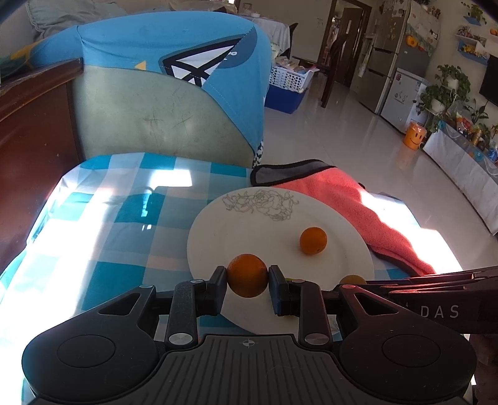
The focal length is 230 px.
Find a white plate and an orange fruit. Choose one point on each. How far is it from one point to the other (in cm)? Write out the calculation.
White plate: pixel (263, 222), depth ≈ 27.5 cm
Orange fruit: pixel (246, 272), depth ≈ 13.6 cm
Difference across the image ≈ 3.1 cm
Depth difference = 27.5 − 13.6 = 13.9 cm
Distance = √(difference across the image² + depth difference²) = √(3.1² + 13.9²) = 14.2 cm
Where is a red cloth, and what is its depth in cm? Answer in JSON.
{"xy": [331, 186], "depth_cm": 32.5}
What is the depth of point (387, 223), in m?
0.29
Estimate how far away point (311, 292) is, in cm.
9.0
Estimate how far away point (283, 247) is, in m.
0.25
